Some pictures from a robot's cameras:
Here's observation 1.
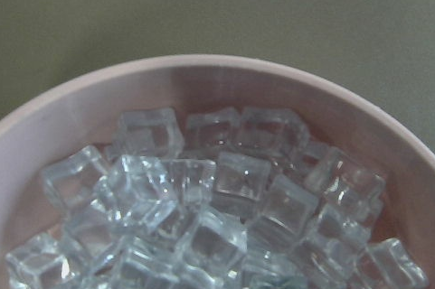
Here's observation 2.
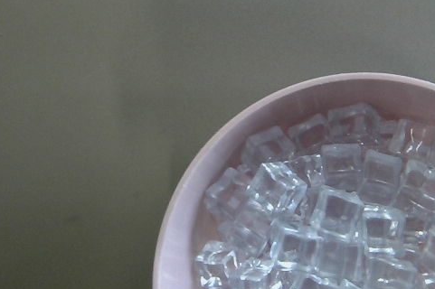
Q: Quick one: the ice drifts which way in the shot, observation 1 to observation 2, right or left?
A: Right
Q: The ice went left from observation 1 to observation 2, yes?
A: No
